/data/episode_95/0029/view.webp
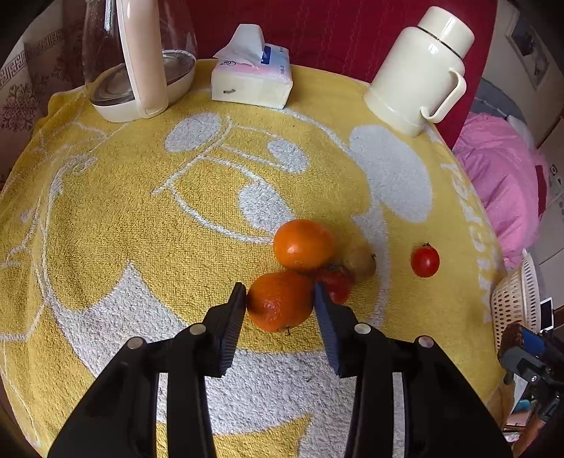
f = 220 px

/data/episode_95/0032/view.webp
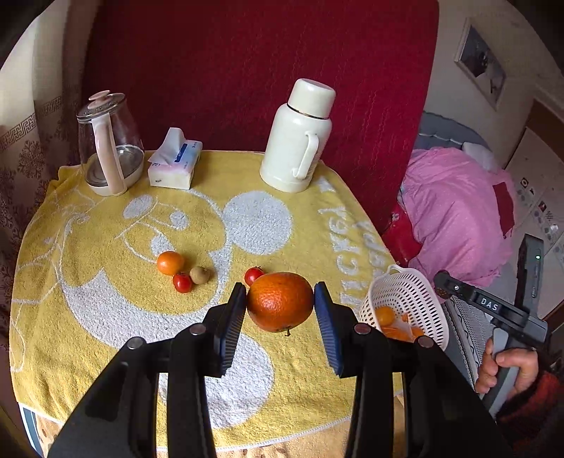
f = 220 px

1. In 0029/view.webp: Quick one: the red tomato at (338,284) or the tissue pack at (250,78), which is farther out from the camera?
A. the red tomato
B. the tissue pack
B. the tissue pack
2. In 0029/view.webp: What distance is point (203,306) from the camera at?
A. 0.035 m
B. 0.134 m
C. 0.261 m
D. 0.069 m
B. 0.134 m
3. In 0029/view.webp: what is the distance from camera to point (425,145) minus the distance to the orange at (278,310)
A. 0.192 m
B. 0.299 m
A. 0.192 m
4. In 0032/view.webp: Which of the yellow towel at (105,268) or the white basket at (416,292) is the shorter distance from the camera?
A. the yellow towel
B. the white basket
A. the yellow towel
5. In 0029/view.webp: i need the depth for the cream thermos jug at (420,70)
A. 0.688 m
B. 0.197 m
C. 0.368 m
B. 0.197 m
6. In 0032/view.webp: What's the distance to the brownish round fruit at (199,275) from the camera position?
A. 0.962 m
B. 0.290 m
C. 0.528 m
B. 0.290 m
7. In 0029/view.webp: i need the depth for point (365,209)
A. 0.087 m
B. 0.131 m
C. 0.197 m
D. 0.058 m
C. 0.197 m
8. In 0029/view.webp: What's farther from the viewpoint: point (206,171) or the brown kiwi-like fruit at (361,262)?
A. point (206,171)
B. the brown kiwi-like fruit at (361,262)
A. point (206,171)
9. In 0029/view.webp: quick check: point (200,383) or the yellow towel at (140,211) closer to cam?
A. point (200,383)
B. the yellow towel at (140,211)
A. point (200,383)
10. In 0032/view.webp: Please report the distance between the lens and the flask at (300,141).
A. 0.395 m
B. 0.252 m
A. 0.395 m
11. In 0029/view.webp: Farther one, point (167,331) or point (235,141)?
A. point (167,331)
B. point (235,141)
B. point (235,141)
